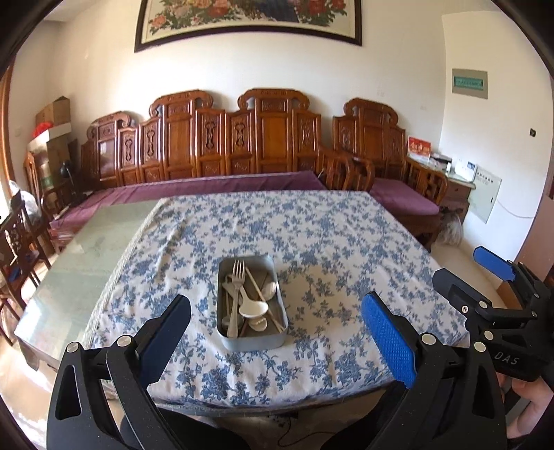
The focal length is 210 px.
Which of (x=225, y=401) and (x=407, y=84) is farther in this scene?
(x=407, y=84)

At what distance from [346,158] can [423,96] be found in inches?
54.69

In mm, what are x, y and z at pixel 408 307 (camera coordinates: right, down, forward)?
(313, 172, 415)

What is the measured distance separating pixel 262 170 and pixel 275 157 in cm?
13.2

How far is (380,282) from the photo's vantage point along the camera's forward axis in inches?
19.19

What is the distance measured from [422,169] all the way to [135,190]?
2.17 metres

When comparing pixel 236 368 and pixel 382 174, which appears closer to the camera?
pixel 236 368

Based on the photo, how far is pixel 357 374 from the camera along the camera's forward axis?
29.8cm

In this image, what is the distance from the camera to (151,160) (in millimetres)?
1365

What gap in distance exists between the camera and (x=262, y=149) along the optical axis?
1448 millimetres

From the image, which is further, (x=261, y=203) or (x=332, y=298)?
(x=261, y=203)

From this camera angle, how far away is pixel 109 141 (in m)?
1.24

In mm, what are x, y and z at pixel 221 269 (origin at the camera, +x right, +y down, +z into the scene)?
(-123, 76, 458)

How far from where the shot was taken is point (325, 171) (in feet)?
4.43

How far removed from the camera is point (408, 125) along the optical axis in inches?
58.20

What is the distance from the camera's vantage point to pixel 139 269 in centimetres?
49.5

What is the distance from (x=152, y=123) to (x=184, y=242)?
4.218ft

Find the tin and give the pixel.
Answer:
[252, 305]
